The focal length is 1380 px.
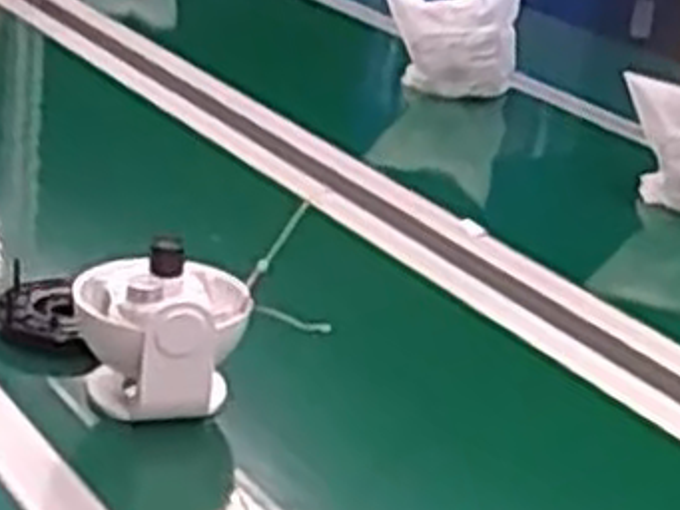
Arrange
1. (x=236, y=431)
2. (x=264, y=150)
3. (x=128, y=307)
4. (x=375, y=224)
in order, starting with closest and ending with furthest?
(x=128, y=307)
(x=236, y=431)
(x=375, y=224)
(x=264, y=150)

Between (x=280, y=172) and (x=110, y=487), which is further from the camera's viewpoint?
(x=280, y=172)

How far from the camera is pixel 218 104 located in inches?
62.07

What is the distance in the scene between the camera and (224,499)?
2.991ft

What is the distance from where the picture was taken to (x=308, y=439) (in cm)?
101.2

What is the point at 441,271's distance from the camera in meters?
1.218

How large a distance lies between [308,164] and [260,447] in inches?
20.72

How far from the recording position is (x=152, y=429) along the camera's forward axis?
933 mm

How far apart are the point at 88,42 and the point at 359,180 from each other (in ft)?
1.584

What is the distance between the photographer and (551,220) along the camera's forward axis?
74.80 inches

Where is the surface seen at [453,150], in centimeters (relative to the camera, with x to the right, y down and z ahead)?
(14.3, -13.1, 171.8)

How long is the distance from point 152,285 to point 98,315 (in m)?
0.039

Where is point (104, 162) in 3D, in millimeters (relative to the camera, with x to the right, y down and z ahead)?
(-270, -107, 1606)

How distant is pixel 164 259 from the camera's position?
3.020ft

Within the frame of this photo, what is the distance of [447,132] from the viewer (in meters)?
1.740

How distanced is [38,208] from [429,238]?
45.6 centimetres

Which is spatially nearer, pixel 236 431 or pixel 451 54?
pixel 236 431

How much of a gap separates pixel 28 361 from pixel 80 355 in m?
0.037

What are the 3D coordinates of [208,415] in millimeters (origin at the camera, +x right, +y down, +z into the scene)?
(-87, 106, 928)

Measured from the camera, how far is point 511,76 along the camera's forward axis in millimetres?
1719

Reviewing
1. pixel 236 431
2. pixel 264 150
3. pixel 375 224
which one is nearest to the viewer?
pixel 236 431

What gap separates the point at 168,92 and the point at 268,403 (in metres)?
0.711

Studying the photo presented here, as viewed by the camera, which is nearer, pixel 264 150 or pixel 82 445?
pixel 82 445
